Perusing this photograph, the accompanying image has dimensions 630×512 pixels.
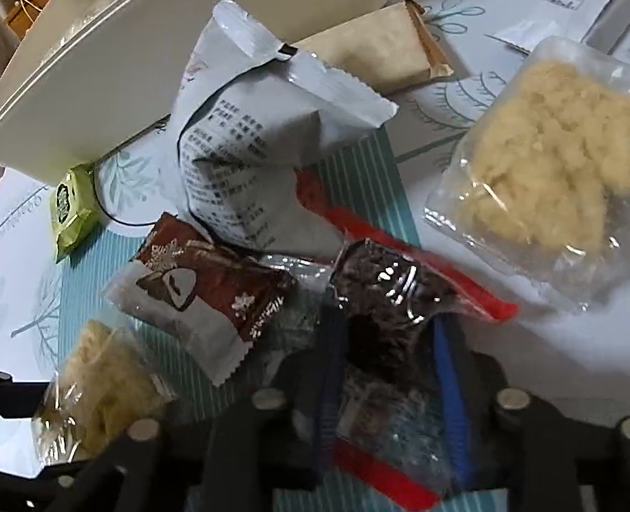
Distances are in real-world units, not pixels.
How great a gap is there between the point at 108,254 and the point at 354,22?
19.0 centimetres

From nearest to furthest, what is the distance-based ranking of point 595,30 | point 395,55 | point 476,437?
point 476,437 → point 595,30 → point 395,55

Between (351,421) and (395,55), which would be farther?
(395,55)

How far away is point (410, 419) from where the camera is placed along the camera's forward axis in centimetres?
12.6

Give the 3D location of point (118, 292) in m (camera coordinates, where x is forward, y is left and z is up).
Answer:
(0.160, 0.082, -0.016)

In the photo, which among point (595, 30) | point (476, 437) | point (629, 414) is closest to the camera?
point (476, 437)

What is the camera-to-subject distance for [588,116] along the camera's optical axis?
0.349 feet

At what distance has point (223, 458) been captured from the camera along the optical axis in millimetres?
69

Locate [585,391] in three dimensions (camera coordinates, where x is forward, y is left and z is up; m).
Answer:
(0.108, -0.083, -0.046)

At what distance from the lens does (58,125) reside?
0.228 metres

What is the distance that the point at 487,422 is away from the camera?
76 mm

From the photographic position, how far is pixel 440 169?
15.6 centimetres

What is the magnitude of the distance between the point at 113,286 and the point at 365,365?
105mm

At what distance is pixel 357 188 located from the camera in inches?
6.66

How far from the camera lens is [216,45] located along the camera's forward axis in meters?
0.141

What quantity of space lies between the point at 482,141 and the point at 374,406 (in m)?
0.094

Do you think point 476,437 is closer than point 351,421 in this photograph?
Yes

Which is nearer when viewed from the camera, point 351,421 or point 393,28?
point 351,421

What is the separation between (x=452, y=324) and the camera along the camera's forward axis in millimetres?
113

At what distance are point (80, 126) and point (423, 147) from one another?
0.712 ft

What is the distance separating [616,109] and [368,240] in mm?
95

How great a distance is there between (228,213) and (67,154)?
201mm

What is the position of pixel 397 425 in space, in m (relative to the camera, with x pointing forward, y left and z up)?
(0.128, -0.025, -0.056)
